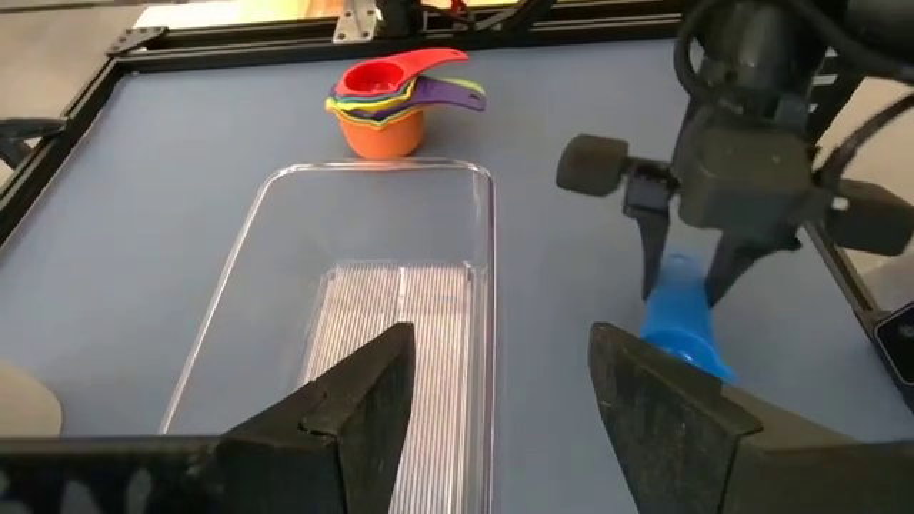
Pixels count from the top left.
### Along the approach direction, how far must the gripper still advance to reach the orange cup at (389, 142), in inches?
13.4 in.

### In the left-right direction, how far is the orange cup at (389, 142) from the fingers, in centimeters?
7.8 cm left.

